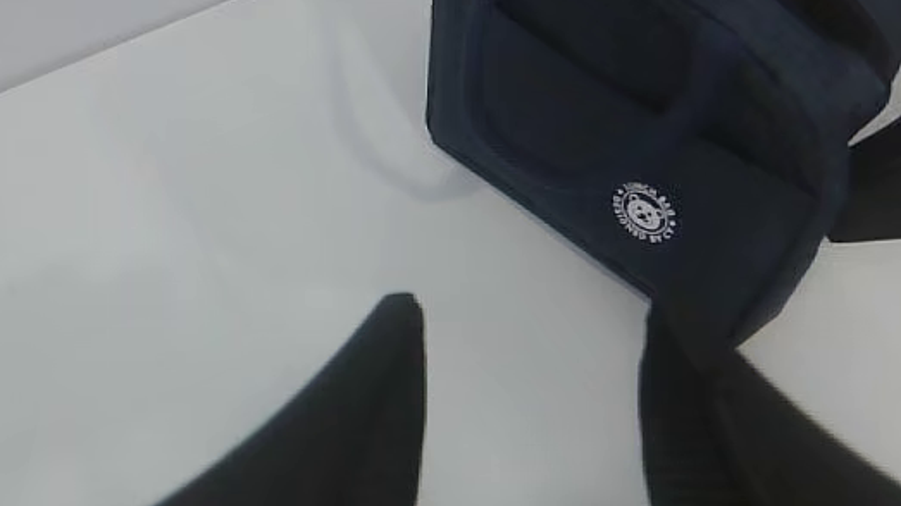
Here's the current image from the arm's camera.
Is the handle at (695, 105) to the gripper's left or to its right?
right

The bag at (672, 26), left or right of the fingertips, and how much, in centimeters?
5.7 centimeters right

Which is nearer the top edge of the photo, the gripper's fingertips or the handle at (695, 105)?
the handle at (695, 105)

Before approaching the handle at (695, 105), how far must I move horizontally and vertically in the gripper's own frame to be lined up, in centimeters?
6.9 centimeters right and 4.0 centimeters down

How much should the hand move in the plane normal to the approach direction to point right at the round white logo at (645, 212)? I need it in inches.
2.3 inches right and 4.3 inches down

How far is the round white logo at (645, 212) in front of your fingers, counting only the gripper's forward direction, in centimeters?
27.0 centimeters

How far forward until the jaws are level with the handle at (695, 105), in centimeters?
23.0 centimeters

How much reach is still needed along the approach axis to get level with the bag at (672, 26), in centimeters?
22.7 centimeters

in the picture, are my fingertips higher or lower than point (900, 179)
lower

